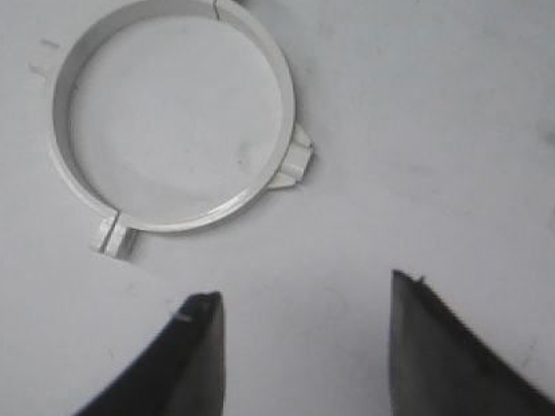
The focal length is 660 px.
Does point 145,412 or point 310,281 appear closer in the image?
point 145,412

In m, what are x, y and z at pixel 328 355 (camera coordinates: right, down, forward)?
(0.024, 0.070, 0.321)

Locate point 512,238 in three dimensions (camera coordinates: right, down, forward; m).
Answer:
(0.117, 0.015, 0.325)

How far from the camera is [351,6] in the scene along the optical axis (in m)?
0.338

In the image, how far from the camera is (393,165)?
33.0 cm

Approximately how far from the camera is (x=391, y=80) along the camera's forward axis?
334 millimetres

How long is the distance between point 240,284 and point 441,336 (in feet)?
0.773

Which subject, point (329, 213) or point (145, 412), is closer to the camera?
point (145, 412)

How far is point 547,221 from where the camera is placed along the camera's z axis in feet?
1.070

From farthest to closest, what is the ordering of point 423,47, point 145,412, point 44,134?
1. point 423,47
2. point 44,134
3. point 145,412

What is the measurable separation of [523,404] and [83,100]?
0.971ft

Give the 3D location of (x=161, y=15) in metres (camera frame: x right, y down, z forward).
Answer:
(-0.060, -0.100, 0.337)

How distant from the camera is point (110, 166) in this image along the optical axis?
1.085ft

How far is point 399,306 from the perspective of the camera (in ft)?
0.355

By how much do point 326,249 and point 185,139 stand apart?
0.295ft

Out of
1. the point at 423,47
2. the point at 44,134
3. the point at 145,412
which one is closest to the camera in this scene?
the point at 145,412

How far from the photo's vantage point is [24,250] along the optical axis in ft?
1.075

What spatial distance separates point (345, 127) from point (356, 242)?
0.058 metres

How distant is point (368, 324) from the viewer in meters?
0.322

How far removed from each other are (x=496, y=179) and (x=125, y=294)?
0.629 feet

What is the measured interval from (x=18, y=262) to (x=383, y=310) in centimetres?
17.8

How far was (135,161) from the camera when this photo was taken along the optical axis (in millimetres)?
331
